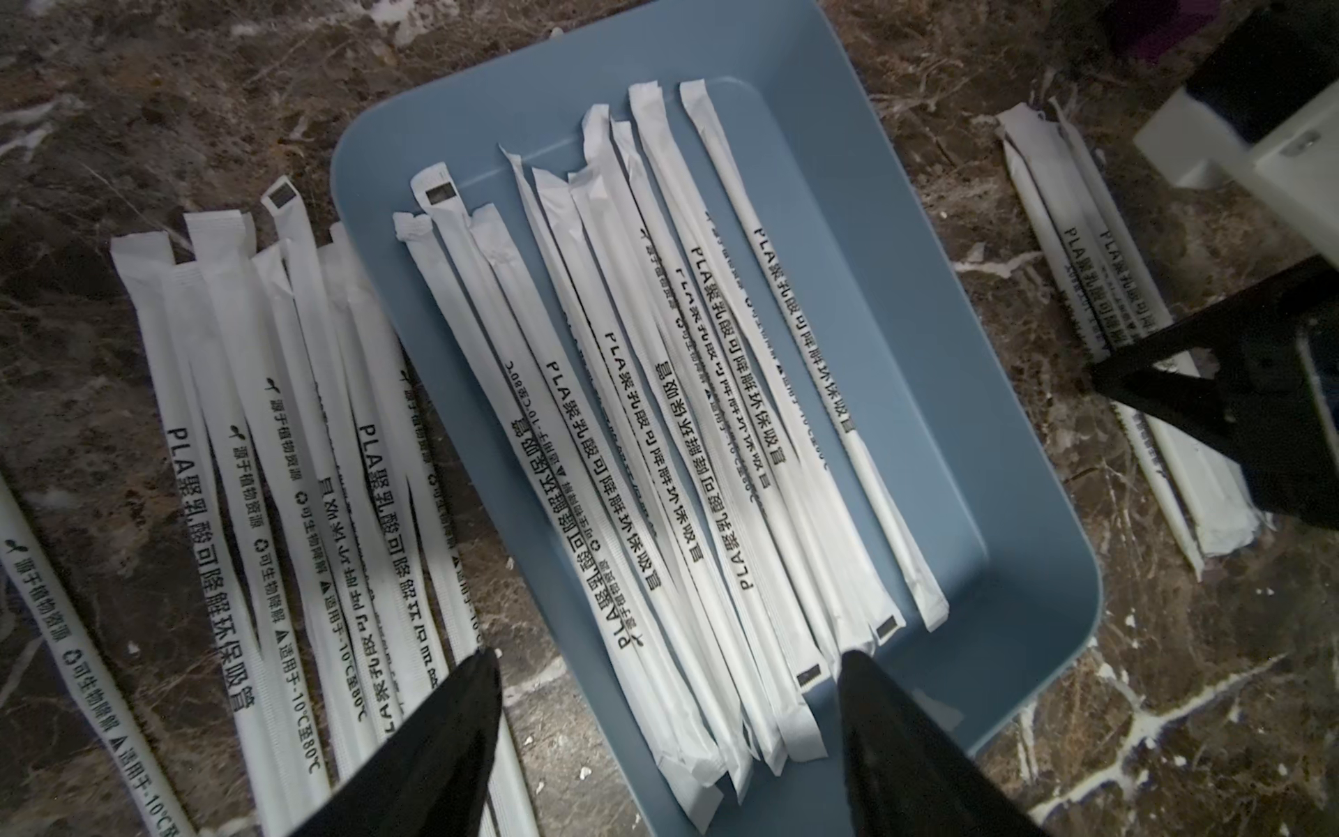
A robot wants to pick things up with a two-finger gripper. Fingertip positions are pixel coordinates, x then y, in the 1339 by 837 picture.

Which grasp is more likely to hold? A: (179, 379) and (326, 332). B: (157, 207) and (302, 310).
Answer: A

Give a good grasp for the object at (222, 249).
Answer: [[209, 361], [296, 338]]

